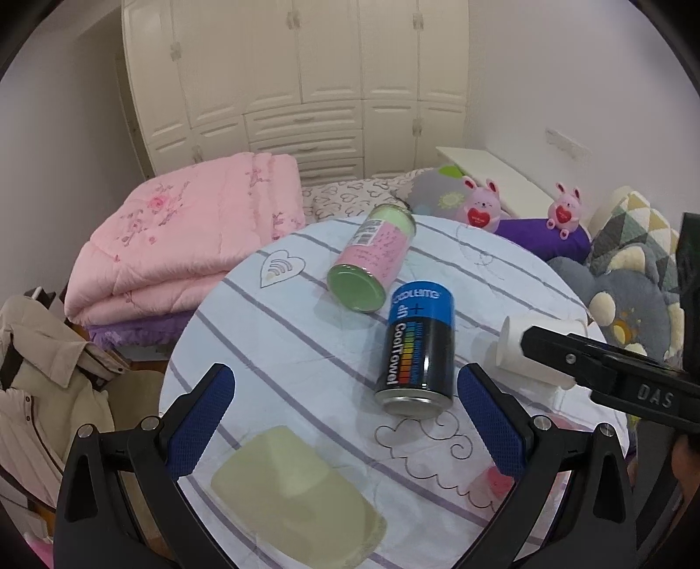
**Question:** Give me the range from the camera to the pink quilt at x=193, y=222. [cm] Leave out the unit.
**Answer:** 77.8

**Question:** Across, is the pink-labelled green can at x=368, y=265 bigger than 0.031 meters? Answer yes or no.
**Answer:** Yes.

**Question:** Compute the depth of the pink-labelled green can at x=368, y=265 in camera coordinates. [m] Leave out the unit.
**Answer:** 0.260

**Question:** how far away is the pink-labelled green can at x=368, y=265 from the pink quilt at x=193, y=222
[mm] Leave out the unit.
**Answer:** 765

